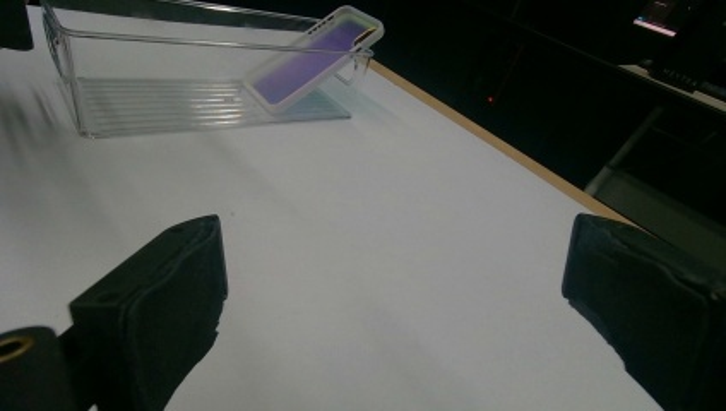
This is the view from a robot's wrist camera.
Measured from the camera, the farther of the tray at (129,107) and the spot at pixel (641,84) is the spot at pixel (641,84).
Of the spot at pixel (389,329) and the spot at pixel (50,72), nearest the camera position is the spot at pixel (389,329).
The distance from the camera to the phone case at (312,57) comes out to 0.38 metres.
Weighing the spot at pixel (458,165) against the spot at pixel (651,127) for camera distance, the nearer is the spot at pixel (458,165).
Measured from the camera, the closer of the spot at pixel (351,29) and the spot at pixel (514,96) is the spot at pixel (351,29).
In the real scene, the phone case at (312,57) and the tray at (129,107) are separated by 0.17 metres, point to point.
